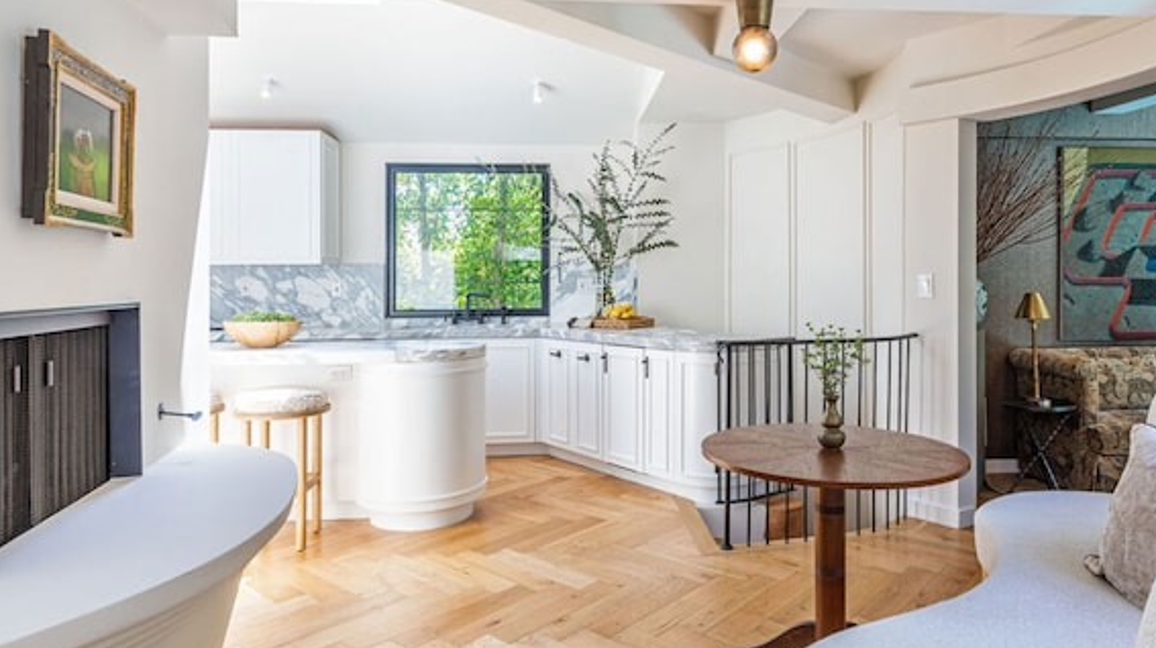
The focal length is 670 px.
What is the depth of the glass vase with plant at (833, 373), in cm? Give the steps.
Edge pixels: (837, 325), (828, 449)
Actual size ≈ 39.3 cm
Size in the image = sqrt((837 - 828)^2 + (449 - 325)^2) = 124 px
Distance = focal length * actual size / size in the image = 670 * 39.3 / 124 = 212.3 cm
